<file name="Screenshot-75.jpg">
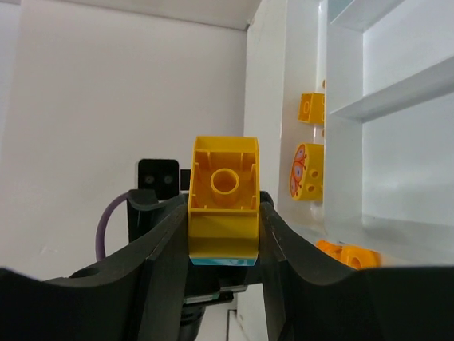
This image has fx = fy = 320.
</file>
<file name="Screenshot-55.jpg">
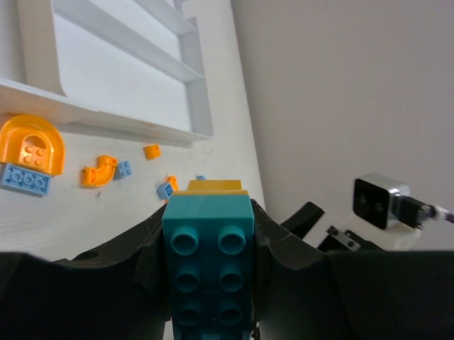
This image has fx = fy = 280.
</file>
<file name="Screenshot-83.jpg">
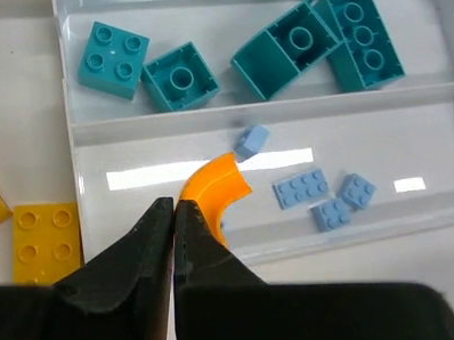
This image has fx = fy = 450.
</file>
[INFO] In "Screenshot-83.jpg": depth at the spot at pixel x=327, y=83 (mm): 287
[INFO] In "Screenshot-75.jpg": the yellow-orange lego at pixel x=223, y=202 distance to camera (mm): 146
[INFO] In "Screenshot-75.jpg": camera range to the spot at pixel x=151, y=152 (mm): 783
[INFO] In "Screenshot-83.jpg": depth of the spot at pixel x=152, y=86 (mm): 238
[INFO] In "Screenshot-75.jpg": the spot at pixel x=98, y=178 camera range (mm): 754
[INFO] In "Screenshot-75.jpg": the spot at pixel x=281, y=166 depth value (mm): 357
